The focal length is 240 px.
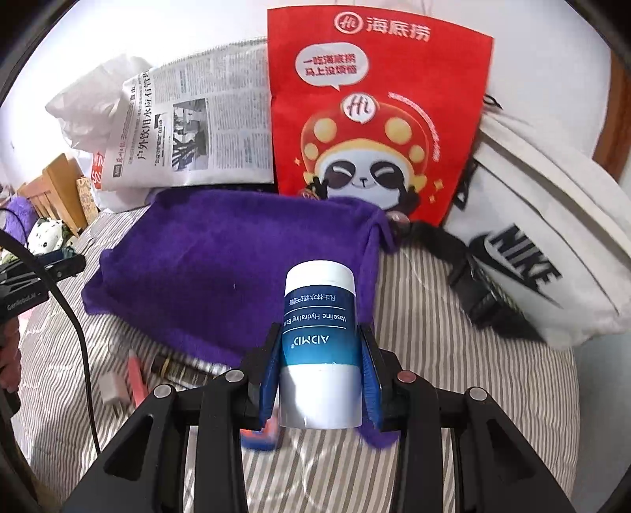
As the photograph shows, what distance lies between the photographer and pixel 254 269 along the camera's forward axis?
0.26 m

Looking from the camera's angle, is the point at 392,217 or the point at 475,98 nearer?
the point at 475,98

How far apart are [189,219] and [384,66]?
0.32 metres

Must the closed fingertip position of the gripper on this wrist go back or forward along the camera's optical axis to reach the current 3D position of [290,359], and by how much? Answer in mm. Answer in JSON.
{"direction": "back", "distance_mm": 40}

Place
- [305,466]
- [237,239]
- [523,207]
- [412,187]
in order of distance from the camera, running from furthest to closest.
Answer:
[237,239] > [412,187] > [523,207] > [305,466]

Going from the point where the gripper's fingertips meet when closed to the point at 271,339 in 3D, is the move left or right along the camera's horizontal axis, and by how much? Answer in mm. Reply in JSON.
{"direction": "left", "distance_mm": 21}

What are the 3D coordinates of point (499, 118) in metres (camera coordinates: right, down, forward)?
(0.187, -0.155, 0.164)

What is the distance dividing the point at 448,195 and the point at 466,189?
0.02 m

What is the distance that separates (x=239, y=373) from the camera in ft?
0.24

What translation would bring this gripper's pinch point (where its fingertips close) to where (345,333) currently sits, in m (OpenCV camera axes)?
(0.009, -0.010, -0.035)

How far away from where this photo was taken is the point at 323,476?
138 millimetres

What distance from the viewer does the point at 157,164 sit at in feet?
0.88

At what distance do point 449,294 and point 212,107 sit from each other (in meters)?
0.37

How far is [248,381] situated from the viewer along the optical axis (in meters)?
0.07

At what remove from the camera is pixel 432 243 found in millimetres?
281

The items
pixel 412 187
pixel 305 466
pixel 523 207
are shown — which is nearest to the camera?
pixel 305 466

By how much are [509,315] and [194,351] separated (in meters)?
0.30

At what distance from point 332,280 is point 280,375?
4.6cm

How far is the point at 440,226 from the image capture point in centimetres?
29.1

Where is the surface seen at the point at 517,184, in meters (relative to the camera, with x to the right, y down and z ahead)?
(0.203, -0.086, 0.179)

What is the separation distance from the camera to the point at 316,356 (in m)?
0.09

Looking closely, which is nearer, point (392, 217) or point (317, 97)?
point (317, 97)

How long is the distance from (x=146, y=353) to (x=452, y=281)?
0.35m

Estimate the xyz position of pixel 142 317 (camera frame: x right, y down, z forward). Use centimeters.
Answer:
(-17.0, 4.7, 18.4)

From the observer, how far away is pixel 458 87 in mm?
159

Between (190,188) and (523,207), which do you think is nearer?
(523,207)

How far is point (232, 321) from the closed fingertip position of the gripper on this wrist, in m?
0.13
